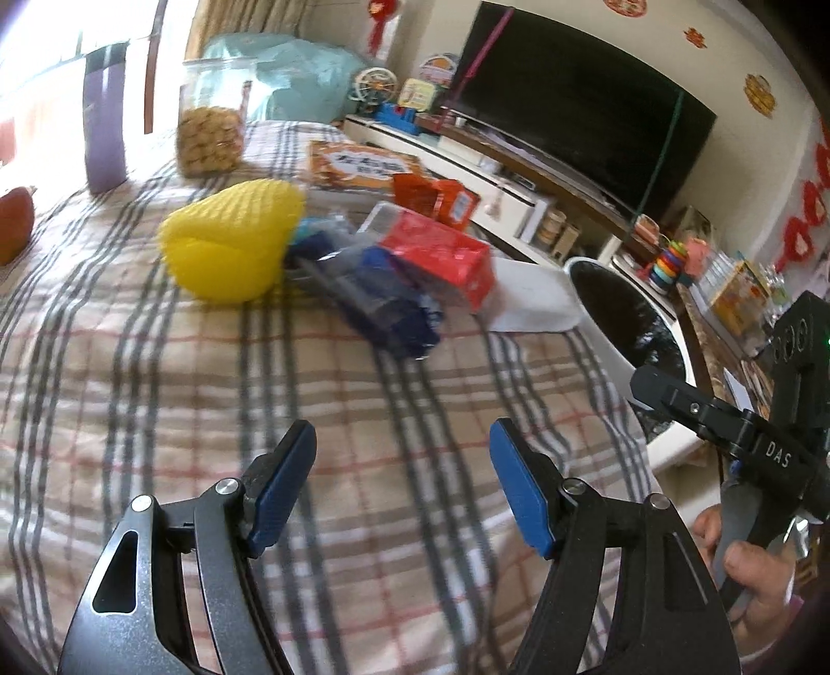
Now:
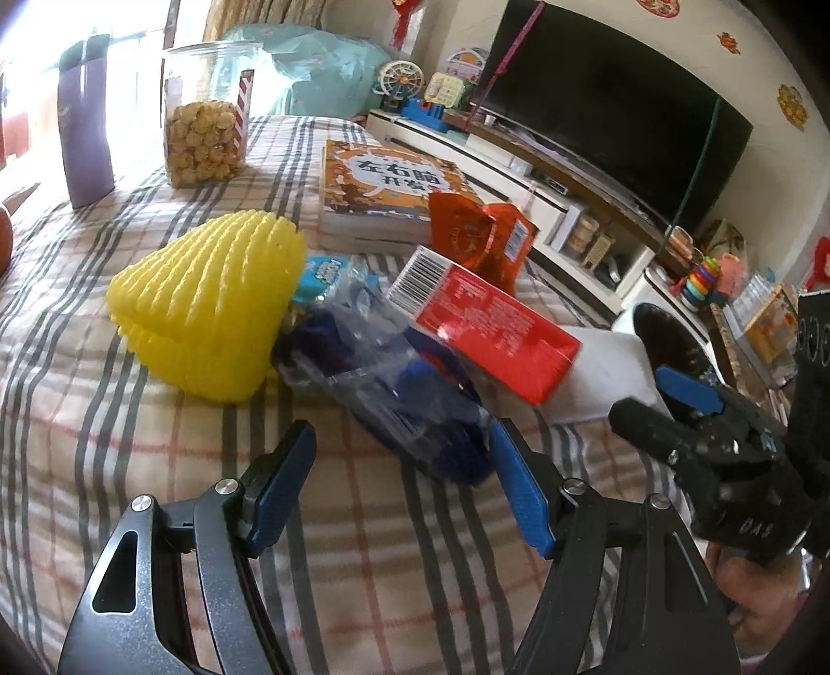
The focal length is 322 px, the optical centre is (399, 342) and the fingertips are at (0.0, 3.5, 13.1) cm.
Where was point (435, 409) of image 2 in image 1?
[389, 290]
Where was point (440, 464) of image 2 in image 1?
[398, 333]
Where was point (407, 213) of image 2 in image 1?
[375, 191]
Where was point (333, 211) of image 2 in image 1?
[319, 189]
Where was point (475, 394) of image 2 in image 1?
[421, 290]
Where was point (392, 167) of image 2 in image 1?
[365, 160]
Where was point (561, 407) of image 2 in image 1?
[493, 312]
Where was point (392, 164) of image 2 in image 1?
[364, 158]
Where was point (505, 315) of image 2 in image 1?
[438, 236]
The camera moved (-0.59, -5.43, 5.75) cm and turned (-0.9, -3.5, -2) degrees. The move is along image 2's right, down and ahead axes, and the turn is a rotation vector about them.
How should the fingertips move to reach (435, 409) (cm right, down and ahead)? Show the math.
In image 1: (389, 290)
Lens distortion: small
With the camera's turn undone = (389, 290) rotated by (0.9, 3.5, 2) degrees = (411, 285)
Shift in y = 285 - 409 = -124 px
Pixels from centre = 285 - 342 = -57 px
Depth = (focal length × move down - pixels from centre × move ahead) / shift = (322 × (-5.43) - (-57) × 5.75) / (-124) = (-1748.46 - (-327.75)) / (-124) = -1420.71 / (-124) = 11.5 cm
Right of the camera = (x - centre x) × depth / focal length = (435 - 399) × 11.5 / 322 = 1.3 cm
Down from the camera = (y - centre y) × depth / focal length = (409 - 342) × 11.5 / 322 = 2.4 cm
Offset = (right, down, depth) - fingertips = (1.3, 2.4, 11.5) - (0.0, 3.5, 13.1) = (1.3, -1.1, -1.6) cm
If I closed now, would that point be between the fingertips? maybe
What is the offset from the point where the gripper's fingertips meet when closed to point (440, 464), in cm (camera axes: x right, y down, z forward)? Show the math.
In image 1: (398, 333)
Lens distortion: small
With the camera's turn undone = (398, 333) rotated by (0.9, 3.5, 2) degrees = (418, 328)
Shift in y = 328 - 464 = -136 px
Pixels from centre = 328 - 342 = -14 px
Depth = (focal length × move down - pixels from centre × move ahead) / shift = (322 × (-5.43) - (-14) × 5.75) / (-136) = (-1748.46 - (-80.5)) / (-136) = -1667.96 / (-136) = 12.3 cm
Right of the camera ≈ 1.7 cm
Down from the camera ≈ 5.0 cm
Offset = (right, down, depth) - fingertips = (1.7, 5.0, 12.3) - (0.0, 3.5, 13.1) = (1.7, 1.5, -0.8) cm
If I closed now, would that point be between the fingertips? maybe
